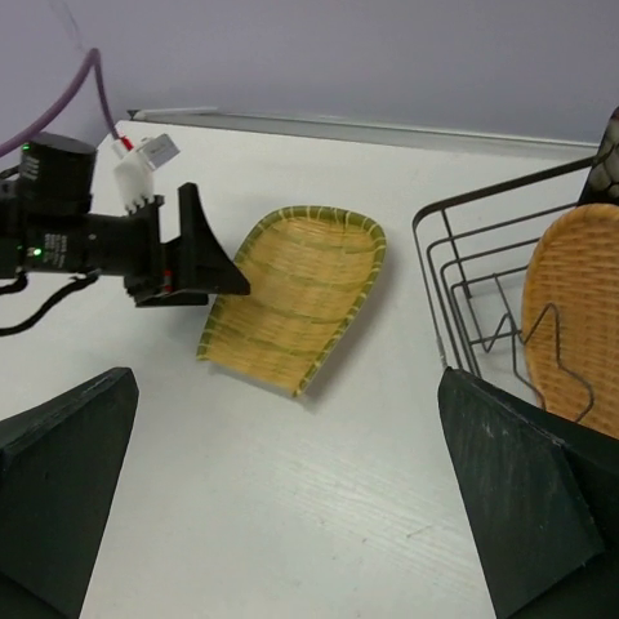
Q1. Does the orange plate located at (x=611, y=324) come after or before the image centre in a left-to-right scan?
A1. after

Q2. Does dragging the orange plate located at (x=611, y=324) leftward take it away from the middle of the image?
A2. no

